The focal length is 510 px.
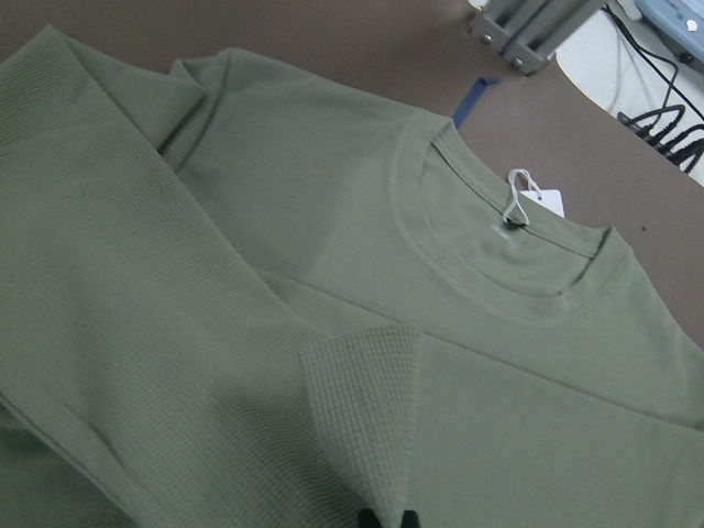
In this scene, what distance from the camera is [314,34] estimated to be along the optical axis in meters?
0.383

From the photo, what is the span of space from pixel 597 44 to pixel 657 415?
441 millimetres

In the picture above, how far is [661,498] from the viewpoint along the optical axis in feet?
1.227

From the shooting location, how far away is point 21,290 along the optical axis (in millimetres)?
261

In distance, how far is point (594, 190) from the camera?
0.425 metres

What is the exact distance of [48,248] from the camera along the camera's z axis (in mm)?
271

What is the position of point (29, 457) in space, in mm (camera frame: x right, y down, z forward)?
(-172, 101, 270)

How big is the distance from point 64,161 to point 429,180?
242 mm

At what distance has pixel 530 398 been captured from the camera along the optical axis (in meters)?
0.363

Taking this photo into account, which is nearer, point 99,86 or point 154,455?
point 154,455

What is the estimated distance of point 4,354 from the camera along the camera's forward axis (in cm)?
25.0

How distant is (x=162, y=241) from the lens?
0.295 meters

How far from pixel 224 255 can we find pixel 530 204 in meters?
0.243

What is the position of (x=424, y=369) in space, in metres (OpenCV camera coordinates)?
(0.048, 0.069, 0.345)

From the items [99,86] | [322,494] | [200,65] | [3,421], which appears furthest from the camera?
[200,65]

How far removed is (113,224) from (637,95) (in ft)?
1.962

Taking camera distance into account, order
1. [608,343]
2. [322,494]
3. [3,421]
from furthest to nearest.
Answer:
[608,343] > [3,421] > [322,494]

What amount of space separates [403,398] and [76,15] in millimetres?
334

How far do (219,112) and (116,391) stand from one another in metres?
0.197

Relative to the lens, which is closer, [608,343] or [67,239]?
[67,239]

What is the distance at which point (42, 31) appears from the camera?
1.069 ft

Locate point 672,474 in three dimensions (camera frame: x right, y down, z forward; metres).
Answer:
(0.239, 0.155, 0.380)
